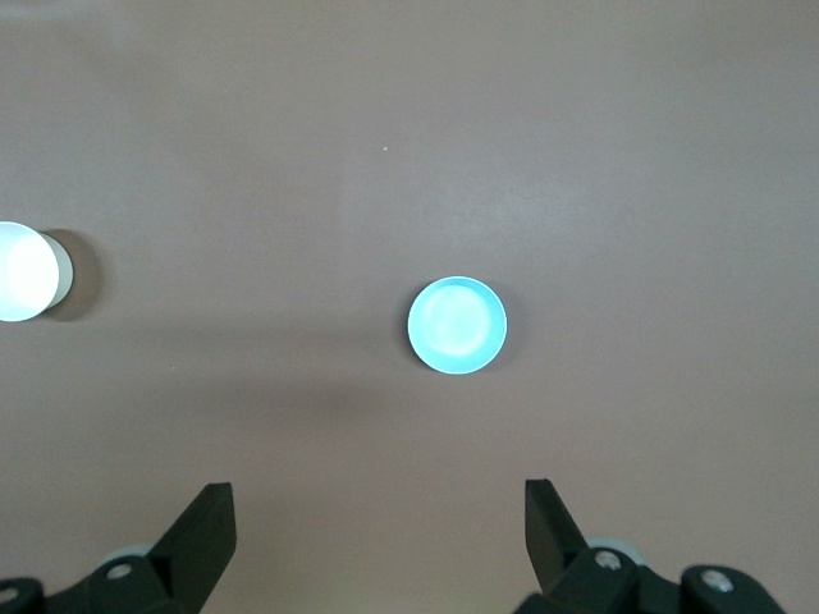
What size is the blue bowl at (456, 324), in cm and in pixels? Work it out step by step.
Physical span: about 12.4 cm
Edge pixels: (407, 326), (507, 326)
Span in the image = 507 - 407 = 100 px
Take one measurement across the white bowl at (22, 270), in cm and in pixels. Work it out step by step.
Physical span: about 10.4 cm
Edge pixels: (37, 232), (37, 316)
Span in the image = 316 - 232 = 84 px
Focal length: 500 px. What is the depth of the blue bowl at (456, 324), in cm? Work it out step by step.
Distance = focal length * physical span / span in the image = 500 * 12.4 / 100 = 62.0 cm
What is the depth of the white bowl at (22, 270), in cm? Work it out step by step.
Distance = focal length * physical span / span in the image = 500 * 10.4 / 84 = 61.9 cm
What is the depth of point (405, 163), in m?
0.630
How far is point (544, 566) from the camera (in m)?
0.130
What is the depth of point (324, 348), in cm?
65.2
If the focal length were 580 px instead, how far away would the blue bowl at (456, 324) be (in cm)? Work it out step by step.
Distance = focal length * physical span / span in the image = 580 * 12.4 / 100 = 71.9 cm
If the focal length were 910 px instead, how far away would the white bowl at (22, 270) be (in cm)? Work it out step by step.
Distance = focal length * physical span / span in the image = 910 * 10.4 / 84 = 112.7 cm
